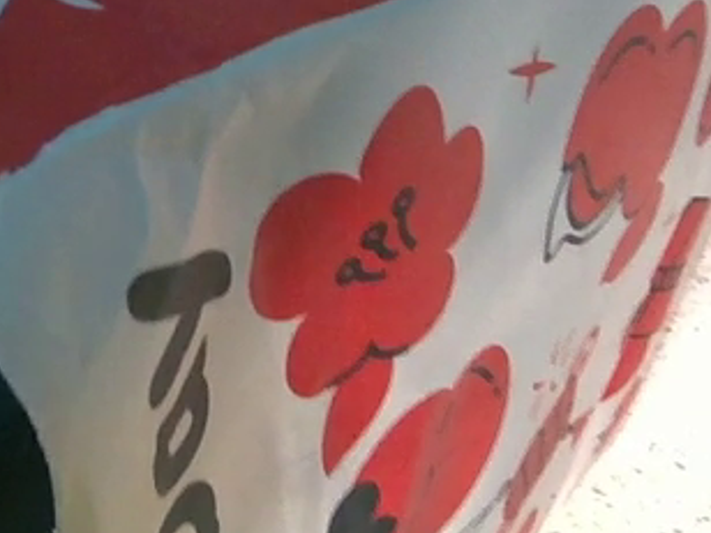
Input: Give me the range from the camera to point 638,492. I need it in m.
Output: 0.356
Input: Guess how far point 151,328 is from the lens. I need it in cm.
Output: 6.8
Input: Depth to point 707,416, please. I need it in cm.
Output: 32.7
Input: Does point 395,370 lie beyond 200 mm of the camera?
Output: no
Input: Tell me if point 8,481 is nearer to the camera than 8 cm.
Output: no
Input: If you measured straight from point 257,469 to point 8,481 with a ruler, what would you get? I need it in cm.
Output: 6.3
